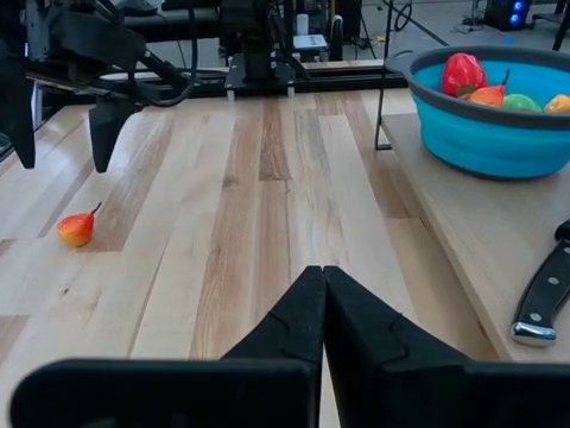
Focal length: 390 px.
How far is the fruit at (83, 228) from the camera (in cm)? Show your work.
Actual size ≈ 2.9 cm
Endpoints: (77, 214), (88, 241)
Apparent size = √((88 − 77)² + (241 − 214)²) = 29 px
Depth = focal length × actual size ÷ apparent size = 390 × 2.9 ÷ 29 = 39.0 cm
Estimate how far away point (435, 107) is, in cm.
33.8
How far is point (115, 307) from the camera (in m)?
0.322
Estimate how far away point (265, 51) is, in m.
0.665
